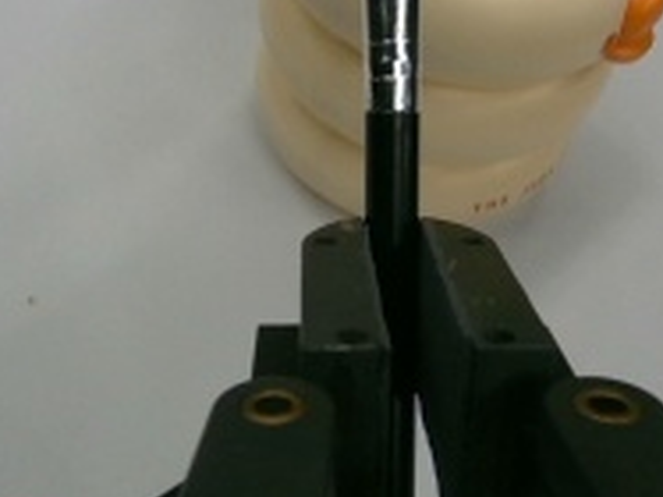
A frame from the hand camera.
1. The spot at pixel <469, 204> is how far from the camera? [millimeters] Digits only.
223
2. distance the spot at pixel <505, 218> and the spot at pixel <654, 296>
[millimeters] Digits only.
52
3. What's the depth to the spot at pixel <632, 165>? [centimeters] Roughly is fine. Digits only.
27
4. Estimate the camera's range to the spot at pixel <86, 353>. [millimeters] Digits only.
210
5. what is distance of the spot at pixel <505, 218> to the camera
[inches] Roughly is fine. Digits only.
10
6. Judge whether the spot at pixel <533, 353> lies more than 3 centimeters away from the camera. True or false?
True.
